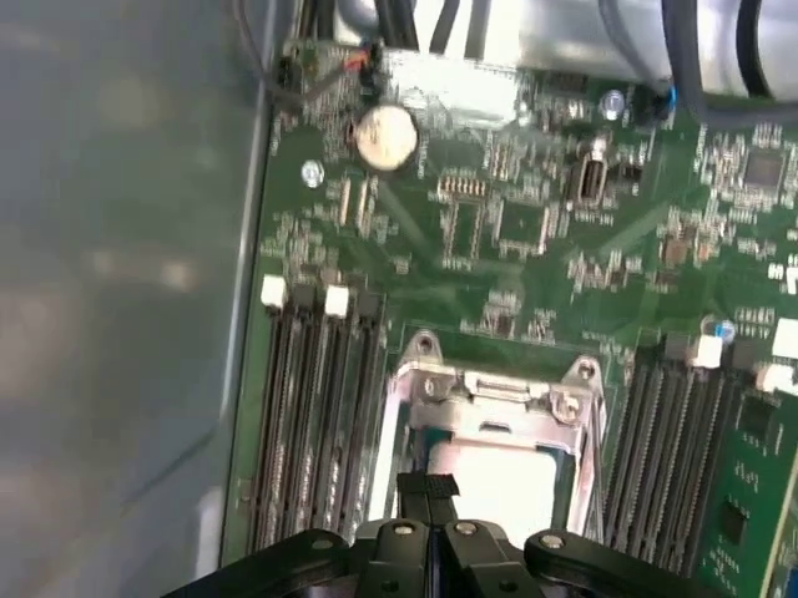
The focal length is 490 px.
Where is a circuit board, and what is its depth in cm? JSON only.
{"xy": [486, 246], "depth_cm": 16.9}
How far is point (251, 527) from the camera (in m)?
0.18
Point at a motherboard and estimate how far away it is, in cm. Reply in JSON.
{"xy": [525, 287], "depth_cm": 17.0}
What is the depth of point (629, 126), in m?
0.16
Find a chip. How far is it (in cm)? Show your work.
Location: (766, 165)
Endpoints: (760, 187), (766, 151)
Span in the image = sqrt((766 - 760)**2 + (187 - 151)**2) = 36 px
Actual span ~ 1.2 cm
Depth = focal length * actual span / span in the image = 490 * 1.2 / 36 = 16.3 cm
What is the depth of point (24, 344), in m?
0.08
